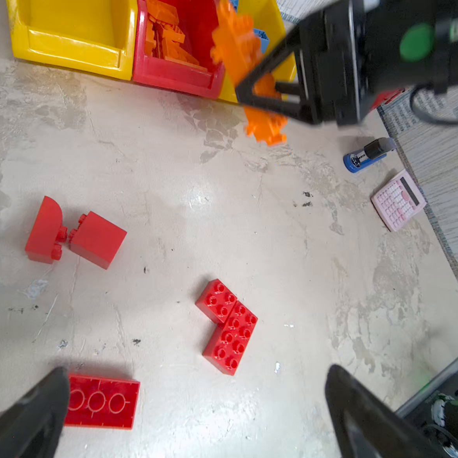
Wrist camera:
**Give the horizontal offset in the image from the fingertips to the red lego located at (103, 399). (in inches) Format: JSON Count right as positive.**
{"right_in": -2.8}

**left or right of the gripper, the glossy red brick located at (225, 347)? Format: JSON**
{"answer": "right"}

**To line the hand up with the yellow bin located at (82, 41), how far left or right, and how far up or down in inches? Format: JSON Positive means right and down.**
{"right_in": -4.6, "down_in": -5.0}

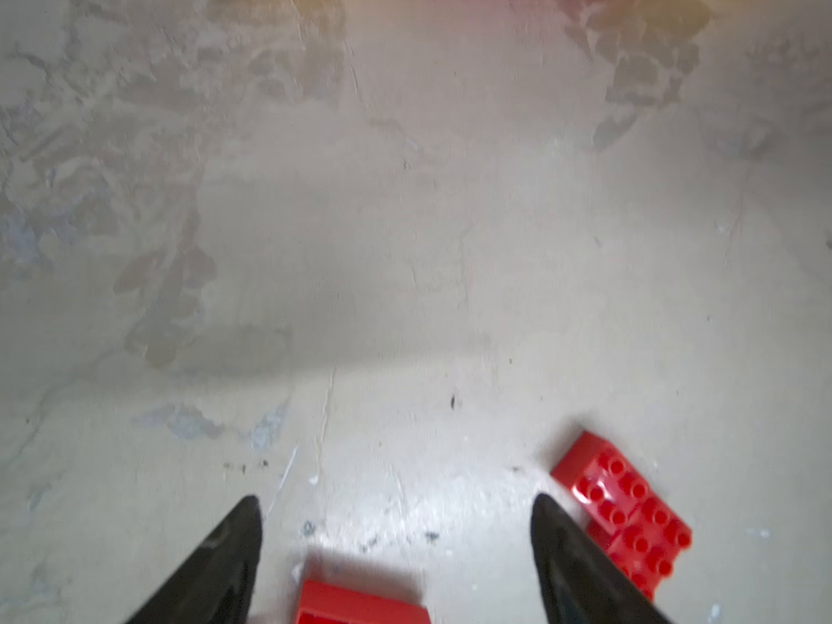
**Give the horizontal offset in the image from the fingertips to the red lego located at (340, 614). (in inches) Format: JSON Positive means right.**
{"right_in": -0.9}

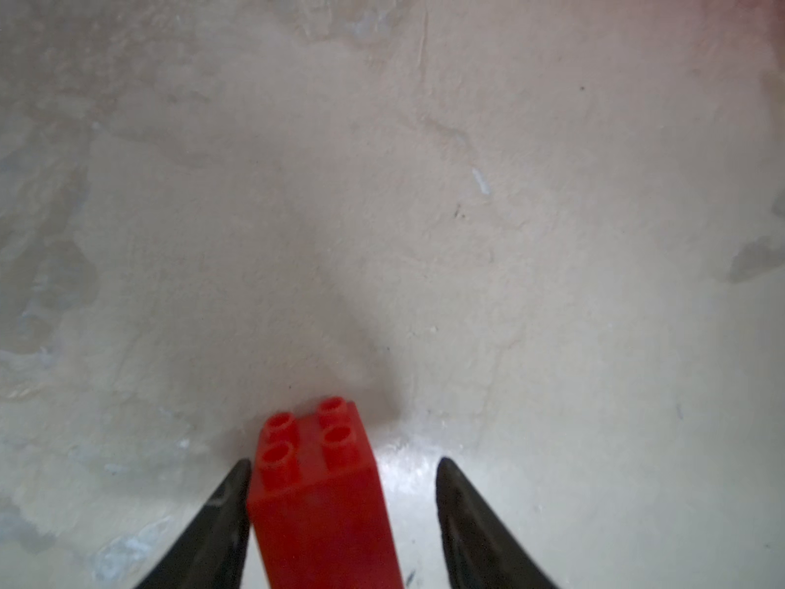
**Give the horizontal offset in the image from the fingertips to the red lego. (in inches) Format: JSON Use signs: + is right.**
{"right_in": -0.2}

